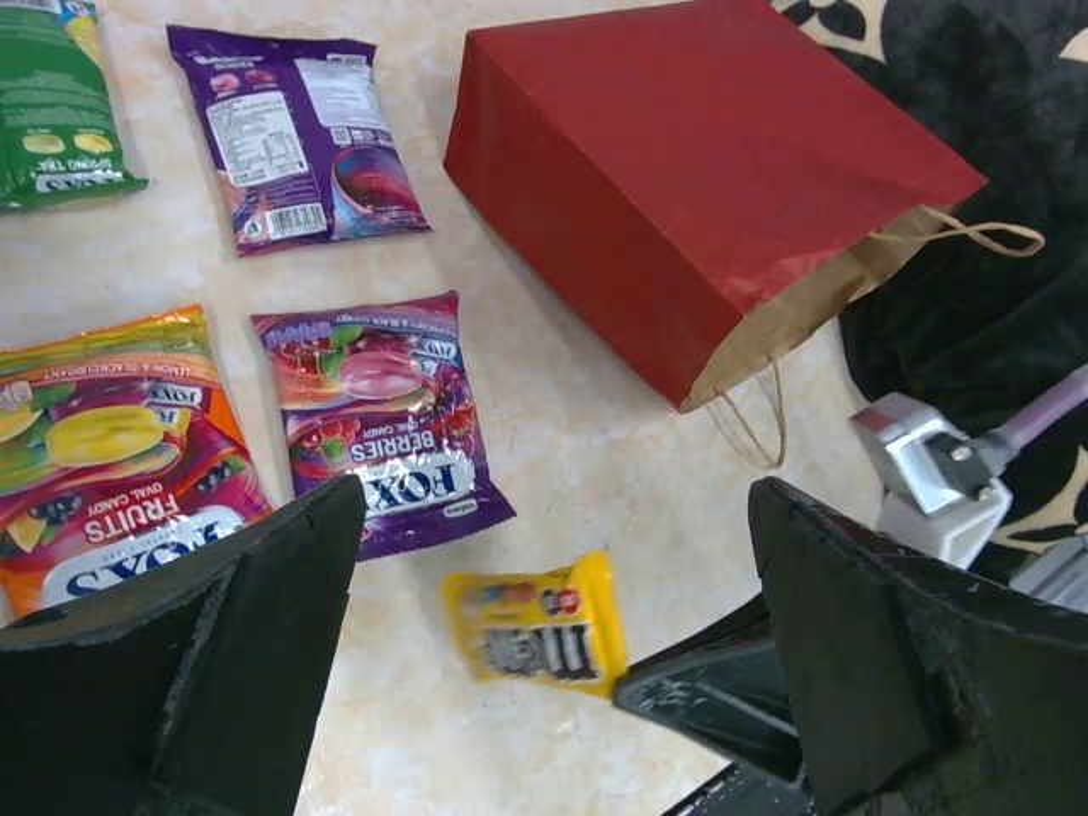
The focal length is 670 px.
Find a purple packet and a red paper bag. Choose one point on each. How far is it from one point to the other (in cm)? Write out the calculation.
Purple packet: pixel (296, 131), depth: about 43.6 cm
Red paper bag: pixel (685, 165), depth: about 41.2 cm
Gap in the image plane: about 25.5 cm
Depth gap = 43.6 - 41.2 = 2.4 cm
Straight-line distance = sqrt(gap in the image plane^2 + depth gap^2) = sqrt(25.5^2 + 2.4^2) = 25.6 cm
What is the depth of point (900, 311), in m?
0.631
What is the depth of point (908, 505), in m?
0.257
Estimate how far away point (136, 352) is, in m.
0.367
